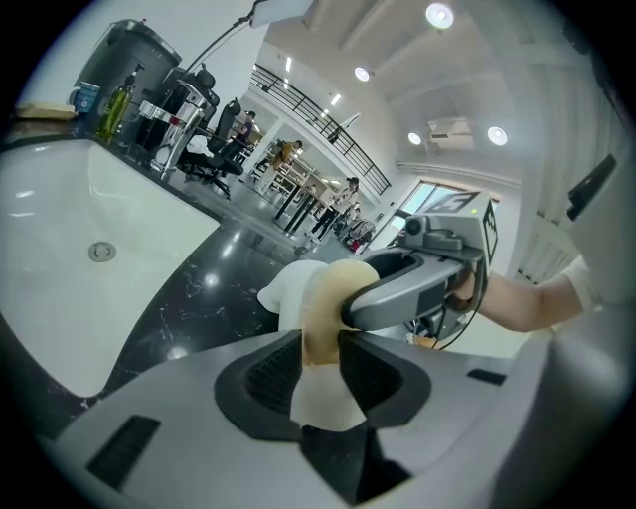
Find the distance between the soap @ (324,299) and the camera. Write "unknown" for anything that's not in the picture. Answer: About 100 millimeters.
